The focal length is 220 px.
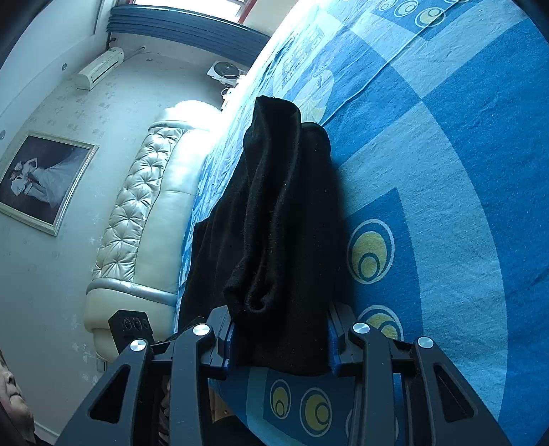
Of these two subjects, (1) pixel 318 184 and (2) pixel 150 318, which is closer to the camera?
(1) pixel 318 184

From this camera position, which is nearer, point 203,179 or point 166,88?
point 203,179

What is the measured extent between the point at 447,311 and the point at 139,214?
1.39m

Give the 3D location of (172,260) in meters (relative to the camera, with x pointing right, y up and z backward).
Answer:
(-0.550, -0.193, -1.069)

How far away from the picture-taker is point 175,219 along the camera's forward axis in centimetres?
116.8

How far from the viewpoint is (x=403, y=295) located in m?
0.09

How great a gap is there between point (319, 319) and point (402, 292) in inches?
1.66

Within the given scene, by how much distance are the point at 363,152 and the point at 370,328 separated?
111 millimetres

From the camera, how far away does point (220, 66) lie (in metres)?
2.08

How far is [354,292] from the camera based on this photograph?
11.3cm

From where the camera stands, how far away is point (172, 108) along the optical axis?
1542 millimetres

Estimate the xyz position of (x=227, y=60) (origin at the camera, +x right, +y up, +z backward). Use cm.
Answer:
(-63.0, 213.6, -223.6)

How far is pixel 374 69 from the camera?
138mm

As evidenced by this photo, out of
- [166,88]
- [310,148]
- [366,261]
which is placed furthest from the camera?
[166,88]

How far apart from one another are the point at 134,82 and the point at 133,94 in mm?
266

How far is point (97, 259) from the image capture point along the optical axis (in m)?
0.96

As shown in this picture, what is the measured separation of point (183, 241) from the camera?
1135mm

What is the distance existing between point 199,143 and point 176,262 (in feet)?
2.88

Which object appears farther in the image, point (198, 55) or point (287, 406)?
point (198, 55)

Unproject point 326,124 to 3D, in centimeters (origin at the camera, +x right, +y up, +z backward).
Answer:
(4.8, 9.2, -18.5)

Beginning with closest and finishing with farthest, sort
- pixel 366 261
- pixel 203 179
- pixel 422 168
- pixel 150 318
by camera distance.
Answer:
pixel 422 168 → pixel 366 261 → pixel 150 318 → pixel 203 179

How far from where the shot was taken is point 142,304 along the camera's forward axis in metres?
0.89

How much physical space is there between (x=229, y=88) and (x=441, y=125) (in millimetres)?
2144
